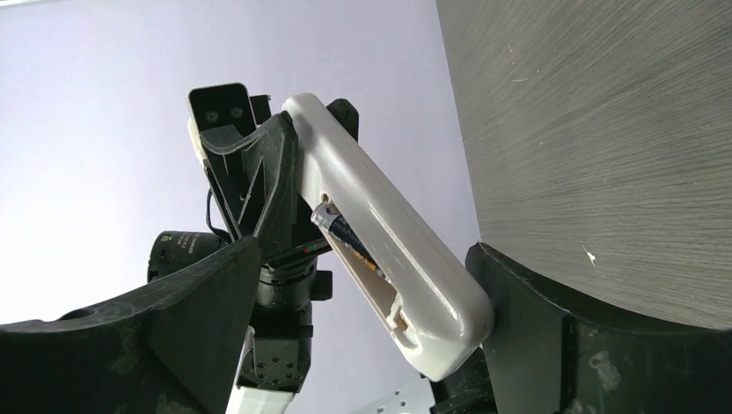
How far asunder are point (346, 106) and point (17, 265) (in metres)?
0.881

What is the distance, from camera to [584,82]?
30.8 centimetres

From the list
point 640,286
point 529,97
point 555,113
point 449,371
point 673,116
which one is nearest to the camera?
point 449,371

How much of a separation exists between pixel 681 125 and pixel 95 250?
2.902ft

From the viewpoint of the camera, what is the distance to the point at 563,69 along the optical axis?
334 mm

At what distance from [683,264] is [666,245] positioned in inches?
0.60

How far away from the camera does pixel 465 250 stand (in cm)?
74.3

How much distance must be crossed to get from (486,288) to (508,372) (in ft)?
0.090

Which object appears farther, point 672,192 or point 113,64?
point 113,64

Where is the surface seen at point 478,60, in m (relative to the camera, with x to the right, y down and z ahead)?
(0.158, -0.206, 0.530)

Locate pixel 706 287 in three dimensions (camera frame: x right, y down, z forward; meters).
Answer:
(0.209, 0.050, 0.228)

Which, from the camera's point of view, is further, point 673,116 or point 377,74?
point 377,74

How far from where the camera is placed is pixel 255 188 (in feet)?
0.631

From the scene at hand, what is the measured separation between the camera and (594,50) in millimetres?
289

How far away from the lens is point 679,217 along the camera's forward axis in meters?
0.238

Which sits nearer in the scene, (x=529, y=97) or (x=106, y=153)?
(x=529, y=97)

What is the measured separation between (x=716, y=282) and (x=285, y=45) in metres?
0.744

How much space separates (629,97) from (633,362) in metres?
0.272

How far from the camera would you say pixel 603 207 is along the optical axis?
31.3cm

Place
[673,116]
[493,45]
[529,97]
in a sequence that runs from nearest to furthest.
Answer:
[673,116] < [529,97] < [493,45]

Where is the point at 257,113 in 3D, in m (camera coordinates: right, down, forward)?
(-0.083, -0.071, 0.292)

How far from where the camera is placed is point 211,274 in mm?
106

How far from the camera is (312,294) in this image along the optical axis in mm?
310
